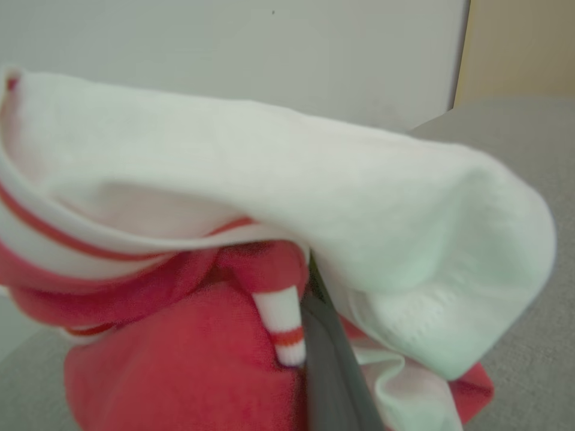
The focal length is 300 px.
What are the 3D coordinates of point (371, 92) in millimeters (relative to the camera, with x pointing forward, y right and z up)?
(691, 190, 282)

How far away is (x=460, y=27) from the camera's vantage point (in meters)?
0.82

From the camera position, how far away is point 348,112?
0.67m

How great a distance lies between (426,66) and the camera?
78.5 centimetres

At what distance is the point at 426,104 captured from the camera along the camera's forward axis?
84.8 centimetres

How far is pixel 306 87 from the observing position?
1.890ft

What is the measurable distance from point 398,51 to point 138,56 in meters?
0.58

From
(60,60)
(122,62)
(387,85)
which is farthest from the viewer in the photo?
(387,85)

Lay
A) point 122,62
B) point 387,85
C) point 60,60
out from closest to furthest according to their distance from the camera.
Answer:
1. point 60,60
2. point 122,62
3. point 387,85

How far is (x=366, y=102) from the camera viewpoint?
692mm

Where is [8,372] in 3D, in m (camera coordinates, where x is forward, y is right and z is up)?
(0.194, -0.203, -0.113)

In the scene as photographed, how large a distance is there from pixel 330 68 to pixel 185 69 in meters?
0.30

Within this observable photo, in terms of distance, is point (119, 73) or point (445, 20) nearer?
point (119, 73)

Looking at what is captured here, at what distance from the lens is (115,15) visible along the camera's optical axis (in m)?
0.35

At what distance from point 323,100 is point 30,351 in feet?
1.94

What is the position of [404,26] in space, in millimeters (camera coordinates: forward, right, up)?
(684, 265, 429)

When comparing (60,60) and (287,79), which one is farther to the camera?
(287,79)

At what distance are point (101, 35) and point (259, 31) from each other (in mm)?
228

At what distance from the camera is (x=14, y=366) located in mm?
199

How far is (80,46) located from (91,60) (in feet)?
0.06

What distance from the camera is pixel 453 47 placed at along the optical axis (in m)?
0.84

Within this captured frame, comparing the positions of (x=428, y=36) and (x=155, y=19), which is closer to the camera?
(x=155, y=19)

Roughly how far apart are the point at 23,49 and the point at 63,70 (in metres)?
0.04
